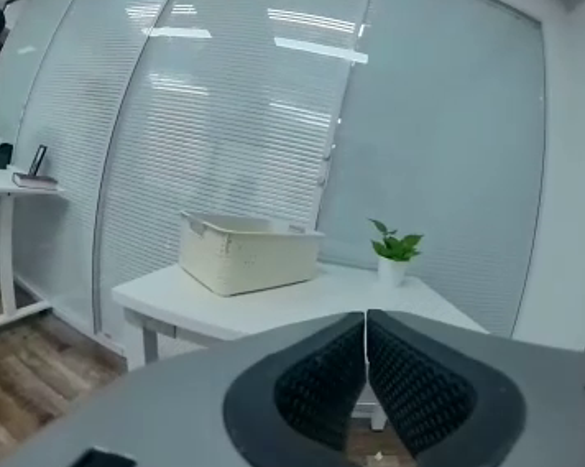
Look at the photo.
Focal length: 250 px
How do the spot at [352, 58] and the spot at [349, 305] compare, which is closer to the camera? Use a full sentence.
Of the spot at [352, 58] and the spot at [349, 305], nearest the camera position is the spot at [349, 305].
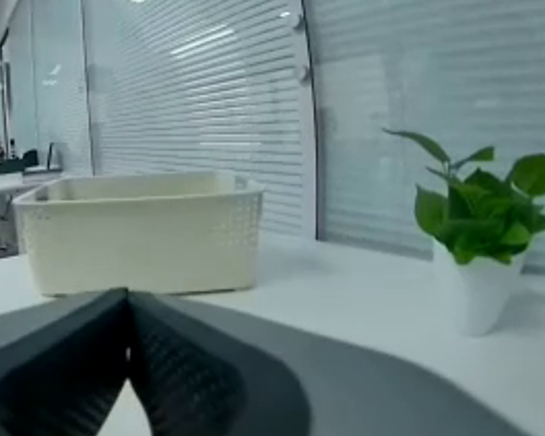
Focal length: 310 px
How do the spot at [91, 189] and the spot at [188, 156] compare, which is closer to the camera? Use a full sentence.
Of the spot at [91, 189] and the spot at [188, 156], nearest the camera position is the spot at [91, 189].
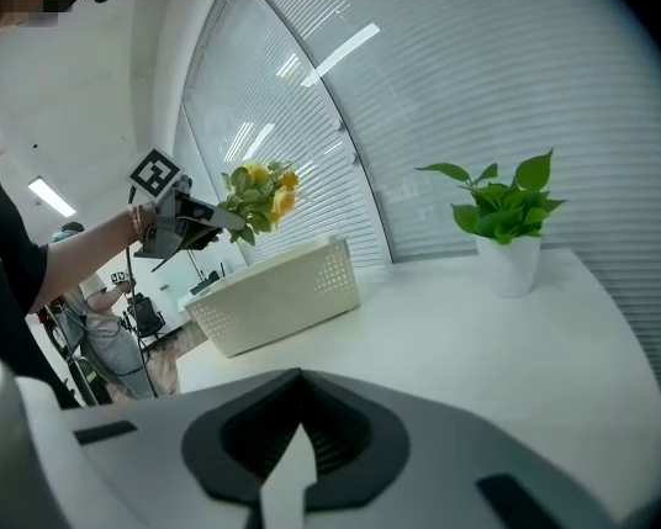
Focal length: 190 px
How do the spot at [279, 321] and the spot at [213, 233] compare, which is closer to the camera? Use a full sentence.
Of the spot at [279, 321] and the spot at [213, 233], nearest the camera position is the spot at [213, 233].
